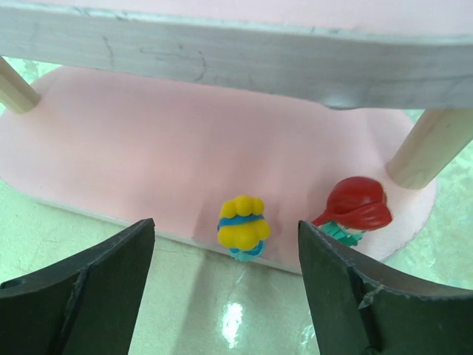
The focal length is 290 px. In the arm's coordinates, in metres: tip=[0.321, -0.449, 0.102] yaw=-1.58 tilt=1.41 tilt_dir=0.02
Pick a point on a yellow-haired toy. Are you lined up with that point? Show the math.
Yellow-haired toy: pixel (242, 225)
Going straight down, the gripper lands at: (225, 227)
Gap right in the image ≈ 0.008 m
Gap up in the image ≈ 0.003 m
Image right, in the arm's axes = (cos(yaw), sin(yaw)) = (cos(-1.58), sin(-1.58)) = (-0.009, -1.000)
Image up, in the arm's axes = (-sin(yaw), cos(yaw)) = (1.000, -0.009)
Move = gap right × image right + gap up × image up = 0.008 × (-0.009, -1.000) + 0.003 × (1.000, -0.009) = (0.003, -0.008) m
Target = tip + move = (0.321, -0.449) + (0.003, -0.008) = (0.324, -0.457) m
Distance to move = √(0.003² + (-0.008)²) = 0.009 m
Lined up (within 0.02 m)? 0.009 < 0.02, so yes
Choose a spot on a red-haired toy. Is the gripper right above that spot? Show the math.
Red-haired toy: pixel (356, 208)
Going straight down, the gripper lands at: (225, 227)
Gap right in the image ≈ 0.069 m
Gap up in the image ≈ 0.011 m
Image right, in the arm's axes = (cos(yaw), sin(yaw)) = (cos(-1.58), sin(-1.58)) = (-0.009, -1.000)
Image up, in the arm's axes = (-sin(yaw), cos(yaw)) = (1.000, -0.009)
Move = gap right × image right + gap up × image up = 0.069 × (-0.009, -1.000) + 0.011 × (1.000, -0.009) = (0.010, -0.069) m
Target = tip + move = (0.321, -0.449) + (0.010, -0.069) = (0.331, -0.518) m
Distance to move = √(0.010² + (-0.069)²) = 0.070 m
Lined up (within 0.02 m)? 0.070 ≥ 0.02, so no
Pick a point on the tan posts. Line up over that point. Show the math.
Tan posts: pixel (429, 148)
Going straight down, the gripper lands at: (225, 227)
Gap right in the image ≈ 0.120 m
Gap up in the image ≈ 0.049 m
Image right, in the arm's axes = (cos(yaw), sin(yaw)) = (cos(-1.58), sin(-1.58)) = (-0.009, -1.000)
Image up, in the arm's axes = (-sin(yaw), cos(yaw)) = (1.000, -0.009)
Move = gap right × image right + gap up × image up = 0.120 × (-0.009, -1.000) + 0.049 × (1.000, -0.009) = (0.048, -0.120) m
Target = tip + move = (0.321, -0.449) + (0.048, -0.120) = (0.369, -0.569) m
Distance to move = √(0.048² + (-0.120)²) = 0.129 m
Lined up before moving (within 0.02 m)? 0.129 ≥ 0.02, so no
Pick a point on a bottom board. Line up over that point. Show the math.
Bottom board: pixel (148, 148)
Going straight down, the gripper lands at: (225, 227)
Gap right in the image ≈ -0.078 m
Gap up in the image ≈ 0.096 m
Image right, in the arm's axes = (cos(yaw), sin(yaw)) = (cos(-1.58), sin(-1.58)) = (-0.009, -1.000)
Image up, in the arm's axes = (-sin(yaw), cos(yaw)) = (1.000, -0.009)
Move = gap right × image right + gap up × image up = -0.078 × (-0.009, -1.000) + 0.096 × (1.000, -0.009) = (0.097, 0.077) m
Target = tip + move = (0.321, -0.449) + (0.097, 0.077) = (0.418, -0.372) m
Distance to move = √(0.097² + 0.077²) = 0.124 m
Lined up before moving (within 0.02 m)? 0.124 ≥ 0.02, so no
